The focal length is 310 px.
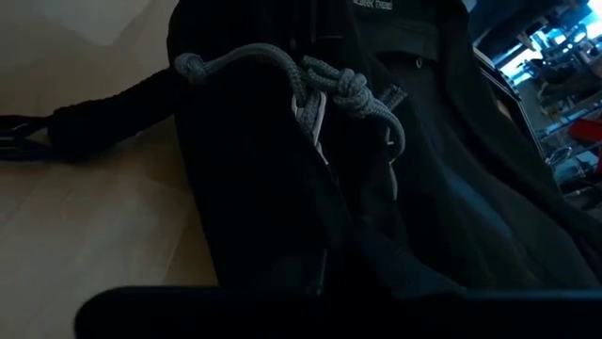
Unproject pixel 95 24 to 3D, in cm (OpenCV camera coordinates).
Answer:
(-14.3, -10.1, 20.8)

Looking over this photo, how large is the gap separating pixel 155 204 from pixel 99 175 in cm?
3.3

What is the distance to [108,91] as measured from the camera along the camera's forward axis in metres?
0.191

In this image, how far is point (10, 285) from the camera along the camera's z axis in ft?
0.416

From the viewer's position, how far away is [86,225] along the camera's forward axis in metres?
0.151

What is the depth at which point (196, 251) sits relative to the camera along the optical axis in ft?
0.567

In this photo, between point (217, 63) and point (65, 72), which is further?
point (65, 72)

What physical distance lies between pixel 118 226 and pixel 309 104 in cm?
11.8

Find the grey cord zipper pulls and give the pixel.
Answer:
(315, 85)

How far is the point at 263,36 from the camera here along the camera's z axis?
0.452 ft

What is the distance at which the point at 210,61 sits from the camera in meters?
0.146

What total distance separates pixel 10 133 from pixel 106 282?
0.087 meters

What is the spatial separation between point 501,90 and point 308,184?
0.645m

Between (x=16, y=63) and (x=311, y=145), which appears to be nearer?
(x=311, y=145)

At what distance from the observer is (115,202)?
163mm

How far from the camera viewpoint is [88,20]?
8.16 inches

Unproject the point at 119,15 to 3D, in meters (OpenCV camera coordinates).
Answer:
(-0.135, -0.115, 0.223)
